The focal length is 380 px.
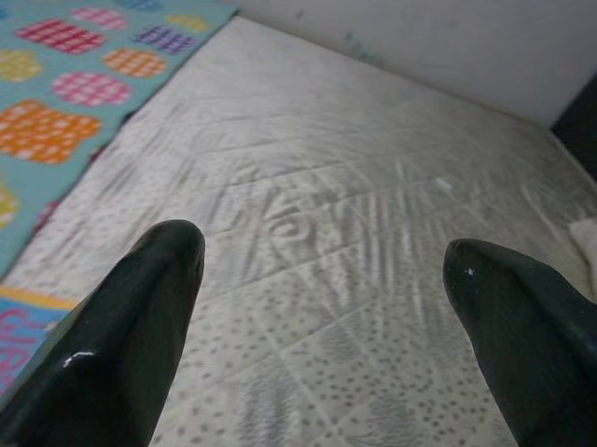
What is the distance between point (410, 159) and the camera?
2.922 ft

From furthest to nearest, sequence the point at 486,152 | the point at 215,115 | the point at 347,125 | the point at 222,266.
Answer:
1. the point at 486,152
2. the point at 347,125
3. the point at 215,115
4. the point at 222,266

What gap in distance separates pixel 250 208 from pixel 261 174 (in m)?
0.094

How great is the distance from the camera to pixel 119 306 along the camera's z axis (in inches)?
2.46

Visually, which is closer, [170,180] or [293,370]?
[293,370]

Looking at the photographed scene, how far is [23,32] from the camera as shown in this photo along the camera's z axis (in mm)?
759

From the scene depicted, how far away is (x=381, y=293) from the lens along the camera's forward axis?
55.1 cm

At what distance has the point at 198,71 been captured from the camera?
0.873 meters

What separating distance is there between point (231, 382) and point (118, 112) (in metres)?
0.519

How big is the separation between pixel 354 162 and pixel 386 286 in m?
0.322

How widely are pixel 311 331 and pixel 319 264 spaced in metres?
0.115

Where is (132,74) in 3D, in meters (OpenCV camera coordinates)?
(-0.347, -0.309, 0.774)

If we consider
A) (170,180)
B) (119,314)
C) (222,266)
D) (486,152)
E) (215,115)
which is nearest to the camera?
(119,314)

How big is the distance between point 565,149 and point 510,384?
1.510 meters

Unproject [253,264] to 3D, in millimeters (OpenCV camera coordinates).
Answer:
(-66, 56, 517)

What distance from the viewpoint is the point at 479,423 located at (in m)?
0.448

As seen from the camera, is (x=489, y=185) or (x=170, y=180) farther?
(x=489, y=185)

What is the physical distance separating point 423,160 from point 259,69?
0.481 m

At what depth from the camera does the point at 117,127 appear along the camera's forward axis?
636mm

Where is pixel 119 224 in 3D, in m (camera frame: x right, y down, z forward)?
(-0.239, 0.001, 0.497)

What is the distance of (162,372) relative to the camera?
0.248ft

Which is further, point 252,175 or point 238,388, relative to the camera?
point 252,175

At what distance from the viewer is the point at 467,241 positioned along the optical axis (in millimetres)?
96
